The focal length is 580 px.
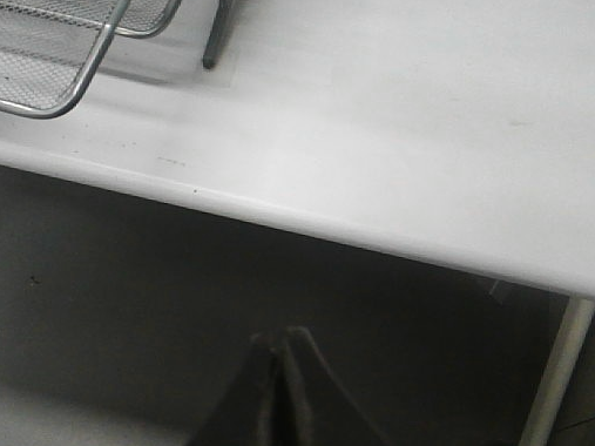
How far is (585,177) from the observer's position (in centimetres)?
43.6

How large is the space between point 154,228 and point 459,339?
0.64 meters

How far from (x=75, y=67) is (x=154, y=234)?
30.08 inches

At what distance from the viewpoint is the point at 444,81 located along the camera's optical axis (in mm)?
470

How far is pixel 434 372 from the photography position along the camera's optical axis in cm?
108.9

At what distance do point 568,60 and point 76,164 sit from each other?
1.317 feet

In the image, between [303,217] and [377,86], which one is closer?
[303,217]

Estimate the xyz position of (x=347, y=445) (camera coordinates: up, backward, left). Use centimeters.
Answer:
(-2.8, -7.3, -0.6)

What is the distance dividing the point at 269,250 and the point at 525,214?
73.3cm

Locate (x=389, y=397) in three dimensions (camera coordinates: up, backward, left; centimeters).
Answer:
(-31.7, -106.5, -16.6)

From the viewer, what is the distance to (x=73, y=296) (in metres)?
1.12

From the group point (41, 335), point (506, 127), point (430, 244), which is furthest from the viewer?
point (41, 335)

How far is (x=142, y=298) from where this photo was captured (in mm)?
1124

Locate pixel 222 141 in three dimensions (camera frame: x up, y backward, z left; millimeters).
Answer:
(60, -422, 55)

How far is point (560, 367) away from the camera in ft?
2.26

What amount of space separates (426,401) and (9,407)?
0.74 meters

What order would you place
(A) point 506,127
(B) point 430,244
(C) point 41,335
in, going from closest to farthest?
(B) point 430,244, (A) point 506,127, (C) point 41,335

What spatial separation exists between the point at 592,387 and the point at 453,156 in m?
0.45

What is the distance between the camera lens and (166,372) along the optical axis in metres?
1.07

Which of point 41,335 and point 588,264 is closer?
point 588,264

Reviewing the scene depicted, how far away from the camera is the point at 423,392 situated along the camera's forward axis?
107.0 cm

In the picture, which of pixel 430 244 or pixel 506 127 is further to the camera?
pixel 506 127

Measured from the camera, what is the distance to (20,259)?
3.759ft
